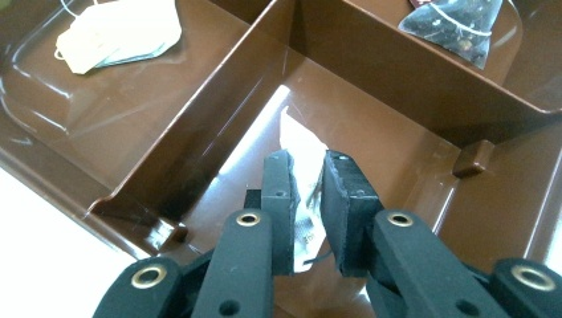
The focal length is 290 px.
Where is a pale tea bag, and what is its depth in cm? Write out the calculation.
Location: (119, 33)
Edge pixels: (55, 46), (178, 18)
Span in pixels = √((178 − 55)² + (46 − 18)²) = 126 px
Real span ≈ 6.9 cm
Distance from the camera = focal length × real span ÷ span in pixels = 290 × 6.9 ÷ 126 = 15.9 cm
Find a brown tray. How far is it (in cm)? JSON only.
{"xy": [199, 113], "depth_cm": 11.7}
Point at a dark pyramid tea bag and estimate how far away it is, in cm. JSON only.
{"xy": [457, 25], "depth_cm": 16.1}
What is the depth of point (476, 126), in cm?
14.0
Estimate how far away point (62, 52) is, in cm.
15.7
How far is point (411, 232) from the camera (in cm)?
6.5
